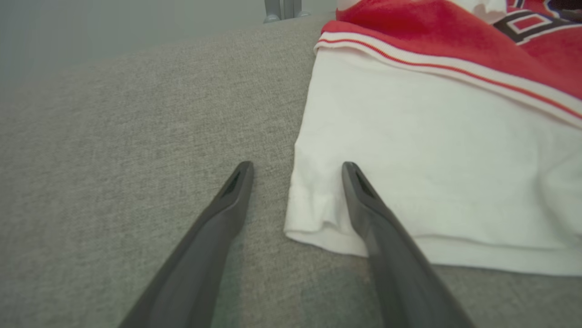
Let me check the distance from the surface at [288, 221] to the surface at [324, 71]. In cm, please.
Answer: Roughly 9.3 cm
Which has the larger distance to the camera, the surface at [398, 115] or the surface at [288, 221]?
Answer: The surface at [398, 115]
camera to the surface at [423, 152] distance pls
In cm, please.
Answer: Roughly 10.2 cm
Give the depth of the surface at [293, 235] relative to the camera. In cm, please.
Answer: Roughly 8.3 cm
distance from camera to the surface at [324, 71] in cm?
Answer: Roughly 13.4 cm
